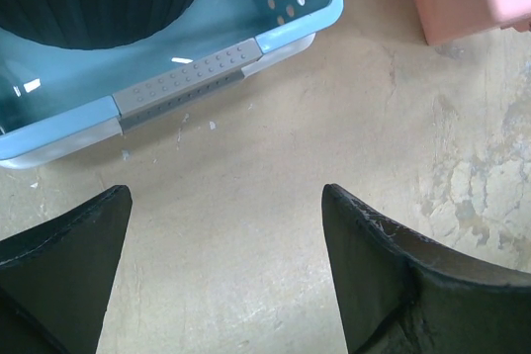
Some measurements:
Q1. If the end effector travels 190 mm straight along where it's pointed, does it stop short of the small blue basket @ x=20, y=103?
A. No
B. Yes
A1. A. No

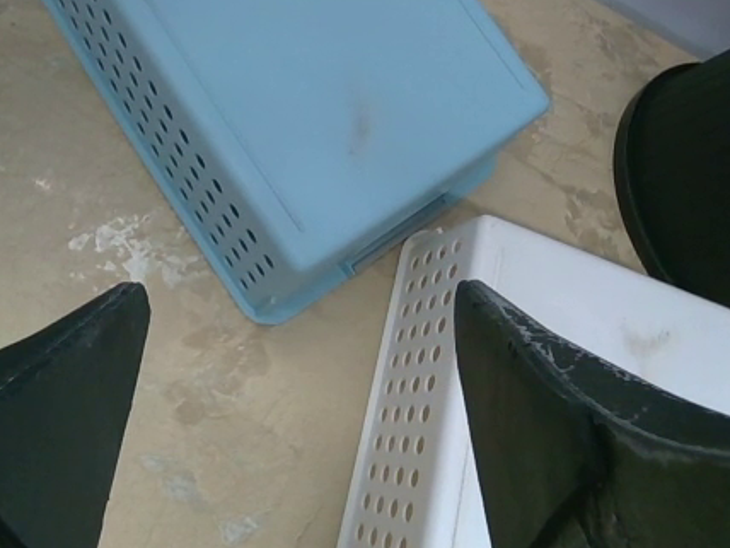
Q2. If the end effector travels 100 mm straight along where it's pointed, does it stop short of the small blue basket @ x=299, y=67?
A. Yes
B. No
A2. A. Yes

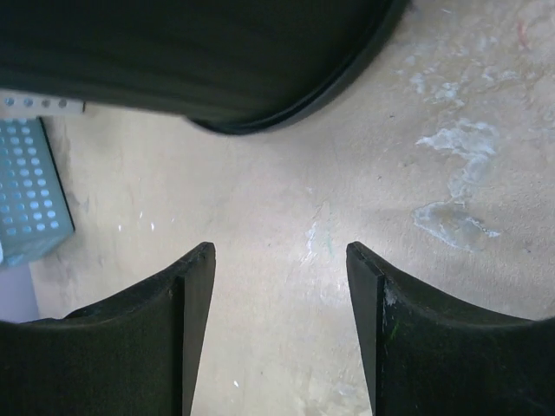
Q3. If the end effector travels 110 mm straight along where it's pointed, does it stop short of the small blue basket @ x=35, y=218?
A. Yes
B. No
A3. A. Yes

